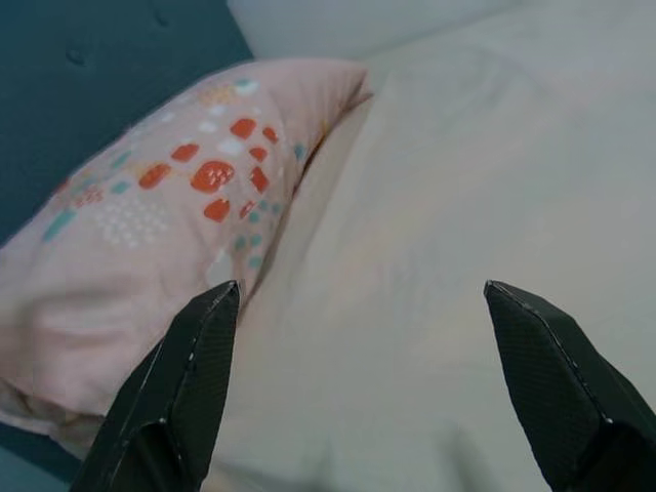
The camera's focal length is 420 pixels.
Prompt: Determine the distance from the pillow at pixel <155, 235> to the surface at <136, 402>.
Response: 307 mm

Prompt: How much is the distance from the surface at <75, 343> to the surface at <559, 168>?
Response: 419 mm

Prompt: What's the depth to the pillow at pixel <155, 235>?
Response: 351 mm

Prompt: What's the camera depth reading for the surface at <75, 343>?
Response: 286 mm

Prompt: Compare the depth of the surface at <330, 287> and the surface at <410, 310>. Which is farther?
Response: the surface at <330, 287>

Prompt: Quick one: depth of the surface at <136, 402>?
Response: 70 mm

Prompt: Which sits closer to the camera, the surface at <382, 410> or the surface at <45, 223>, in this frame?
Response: the surface at <382, 410>

